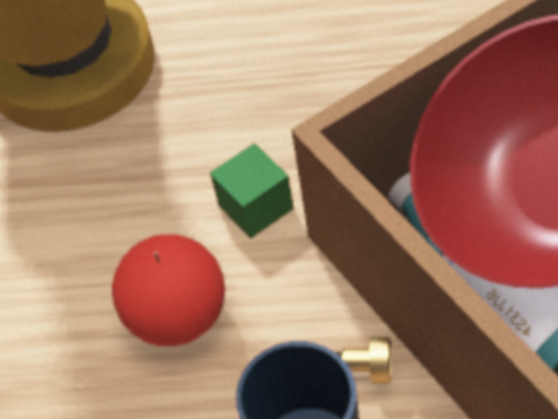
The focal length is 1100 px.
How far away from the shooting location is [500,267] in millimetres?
670

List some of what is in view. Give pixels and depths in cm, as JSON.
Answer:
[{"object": "bowl", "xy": [557, 151], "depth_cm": 70.6}, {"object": "mug", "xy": [294, 414], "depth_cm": 70.5}, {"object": "cube", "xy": [253, 190], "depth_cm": 76.7}]

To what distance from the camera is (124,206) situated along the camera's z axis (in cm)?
82.3

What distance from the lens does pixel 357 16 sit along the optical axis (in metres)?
0.91

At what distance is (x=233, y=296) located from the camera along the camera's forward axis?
76.6 centimetres

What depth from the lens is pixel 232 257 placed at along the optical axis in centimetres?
78.6

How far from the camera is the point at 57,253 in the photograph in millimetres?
805

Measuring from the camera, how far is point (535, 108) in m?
0.72
